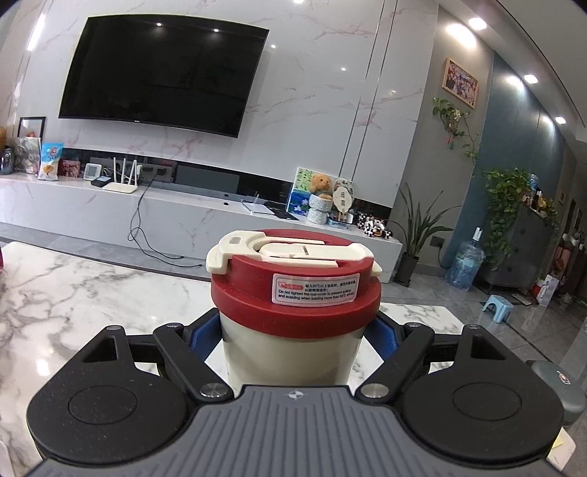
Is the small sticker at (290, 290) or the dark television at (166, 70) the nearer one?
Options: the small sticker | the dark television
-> the small sticker
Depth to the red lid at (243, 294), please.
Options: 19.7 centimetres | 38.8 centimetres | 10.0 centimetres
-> 10.0 centimetres
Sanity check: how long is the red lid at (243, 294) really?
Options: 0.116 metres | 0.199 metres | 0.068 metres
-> 0.068 metres
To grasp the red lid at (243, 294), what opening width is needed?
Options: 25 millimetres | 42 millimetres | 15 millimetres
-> 25 millimetres
